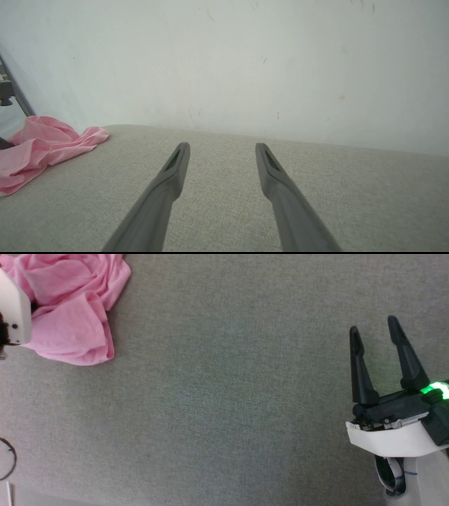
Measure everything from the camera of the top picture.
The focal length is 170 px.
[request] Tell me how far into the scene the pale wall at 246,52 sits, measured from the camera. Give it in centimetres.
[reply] About 37.8 cm
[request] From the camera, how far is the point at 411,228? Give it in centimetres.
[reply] About 13.2 cm
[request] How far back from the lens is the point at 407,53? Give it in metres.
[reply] About 0.264 m
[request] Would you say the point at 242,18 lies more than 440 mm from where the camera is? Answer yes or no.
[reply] No
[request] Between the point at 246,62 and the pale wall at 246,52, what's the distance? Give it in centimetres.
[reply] About 2.3 cm
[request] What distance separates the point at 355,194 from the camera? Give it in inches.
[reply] About 6.8 in
